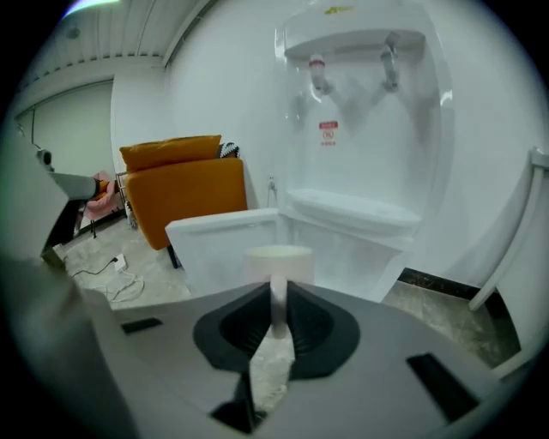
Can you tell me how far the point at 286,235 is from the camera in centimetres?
34.7

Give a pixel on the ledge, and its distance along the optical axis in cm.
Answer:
(352, 210), 17.4 cm

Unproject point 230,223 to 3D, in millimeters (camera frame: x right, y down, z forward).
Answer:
(-112, 10, 299)

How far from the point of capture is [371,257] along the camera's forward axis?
242 millimetres

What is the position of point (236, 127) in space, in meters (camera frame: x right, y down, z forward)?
(-0.282, -0.631, 0.762)

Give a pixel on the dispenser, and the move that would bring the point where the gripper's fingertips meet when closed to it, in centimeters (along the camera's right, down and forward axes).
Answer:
[360, 112], offset (14.2, -22.5, 4.7)

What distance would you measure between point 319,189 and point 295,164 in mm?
71

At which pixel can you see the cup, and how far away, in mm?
[279,261], 120 mm

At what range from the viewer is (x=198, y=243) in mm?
305

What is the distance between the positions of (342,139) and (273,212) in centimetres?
21.4

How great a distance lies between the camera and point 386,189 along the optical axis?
0.172 meters

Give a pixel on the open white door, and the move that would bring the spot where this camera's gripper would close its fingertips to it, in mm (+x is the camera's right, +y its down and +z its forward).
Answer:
[227, 244], offset (-127, 16, 227)

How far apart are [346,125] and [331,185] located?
11.0 centimetres

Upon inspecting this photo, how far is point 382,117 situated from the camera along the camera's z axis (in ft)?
0.446

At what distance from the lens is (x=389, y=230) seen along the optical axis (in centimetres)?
15.7

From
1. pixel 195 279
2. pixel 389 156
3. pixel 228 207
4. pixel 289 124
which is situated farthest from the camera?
pixel 228 207

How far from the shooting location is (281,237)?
0.346 meters

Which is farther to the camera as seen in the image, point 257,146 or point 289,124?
point 257,146

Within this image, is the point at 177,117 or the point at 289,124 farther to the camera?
the point at 177,117

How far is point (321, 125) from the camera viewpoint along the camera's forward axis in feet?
0.658

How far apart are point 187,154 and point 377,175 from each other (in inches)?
31.51
